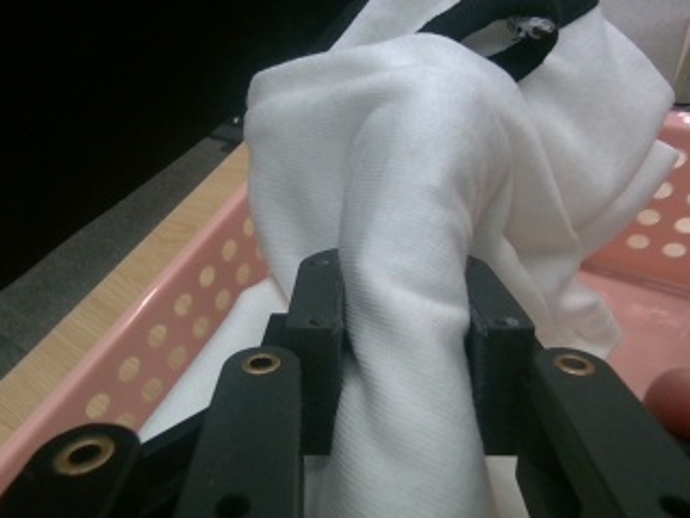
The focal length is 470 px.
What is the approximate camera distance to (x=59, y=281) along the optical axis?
119.7 cm

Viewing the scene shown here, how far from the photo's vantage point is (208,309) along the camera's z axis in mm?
195

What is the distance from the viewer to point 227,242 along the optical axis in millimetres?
195

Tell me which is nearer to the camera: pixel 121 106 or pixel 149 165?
pixel 121 106

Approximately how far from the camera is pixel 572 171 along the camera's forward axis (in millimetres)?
99

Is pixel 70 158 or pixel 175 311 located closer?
pixel 175 311

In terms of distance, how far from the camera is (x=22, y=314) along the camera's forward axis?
3.752 ft

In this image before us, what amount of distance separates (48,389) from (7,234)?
42.90 inches

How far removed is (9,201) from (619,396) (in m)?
1.328

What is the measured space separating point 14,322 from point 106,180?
423 millimetres

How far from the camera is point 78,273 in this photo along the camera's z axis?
1.208 meters

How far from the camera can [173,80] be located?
4.348 feet

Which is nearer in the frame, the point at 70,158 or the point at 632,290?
the point at 632,290

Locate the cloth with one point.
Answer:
(434, 216)

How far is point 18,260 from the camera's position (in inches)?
45.85

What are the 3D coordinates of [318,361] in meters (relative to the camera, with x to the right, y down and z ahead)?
(-0.004, 0.015, 0.070)

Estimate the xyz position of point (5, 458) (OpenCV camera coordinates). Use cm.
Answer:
(-10.0, 5.9, 13.8)

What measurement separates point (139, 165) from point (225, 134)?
325 millimetres
